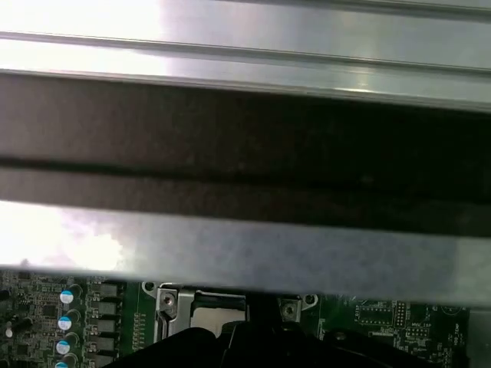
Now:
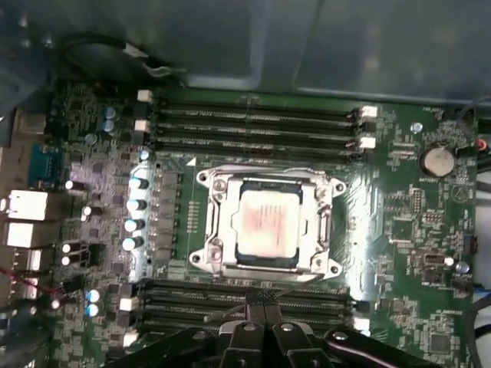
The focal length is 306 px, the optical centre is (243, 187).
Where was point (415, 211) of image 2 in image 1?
[398, 325]
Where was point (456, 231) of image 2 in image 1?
[445, 349]
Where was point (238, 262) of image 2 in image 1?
out of view
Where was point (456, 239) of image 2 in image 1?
[444, 357]
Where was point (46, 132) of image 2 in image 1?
out of view
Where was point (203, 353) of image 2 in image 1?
on the gripper
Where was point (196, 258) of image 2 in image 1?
out of view
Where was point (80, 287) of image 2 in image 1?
out of view
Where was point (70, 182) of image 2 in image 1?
out of view
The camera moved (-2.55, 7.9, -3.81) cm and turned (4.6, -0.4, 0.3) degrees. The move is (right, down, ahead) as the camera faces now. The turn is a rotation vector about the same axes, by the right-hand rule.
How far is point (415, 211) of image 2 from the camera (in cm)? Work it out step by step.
Same point in image 1: (398, 325)
Lens distortion: small
Without the rotation = (398, 325) rotated by (-4.6, 0.4, -0.3) degrees = (408, 355)
Parallax in y = 355 - 211 = 144 px
Pixels from centre = 355 - 187 = 168 px
Depth = (focal length * move down - pixels from centre * move ahead) / parallax = (306 * 7.9 - 168 * (-3.81)) / 144 = (2417.4 - (-640.08)) / 144 = 3057.48 / 144 = 21.2 cm
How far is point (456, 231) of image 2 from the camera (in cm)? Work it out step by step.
Same point in image 1: (445, 349)
Lens distortion: small
Without the rotation = (445, 349) rotated by (-4.6, 0.4, -0.3) degrees = (459, 382)
Parallax in y = 382 - 231 = 151 px
Pixels from centre = 382 - 187 = 195 px
Depth = (focal length * move down - pixels from centre * move ahead) / parallax = (306 * 7.9 - 195 * (-3.81)) / 151 = (2417.4 - (-742.95)) / 151 = 3160.35 / 151 = 20.9 cm
